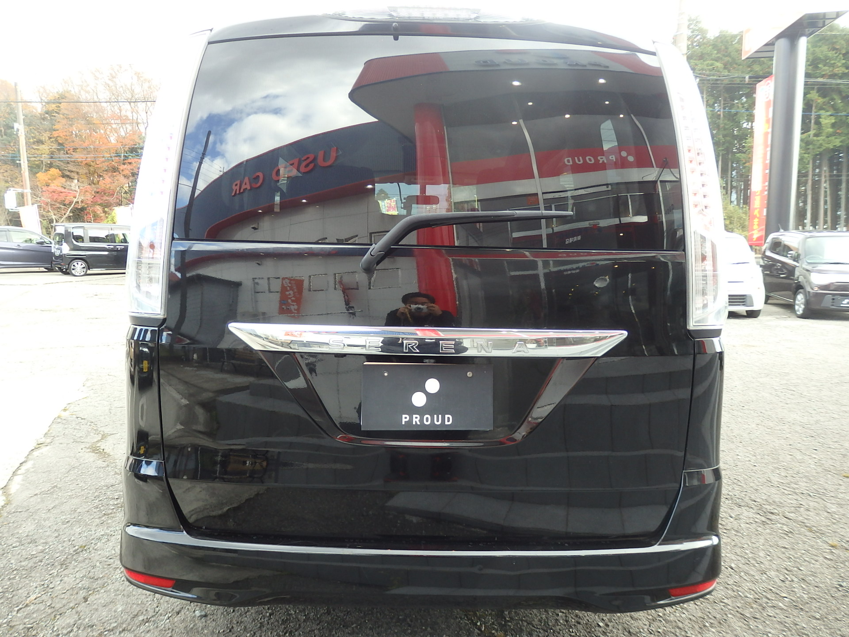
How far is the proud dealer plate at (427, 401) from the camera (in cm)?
154.0
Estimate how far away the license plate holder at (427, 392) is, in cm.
154.0
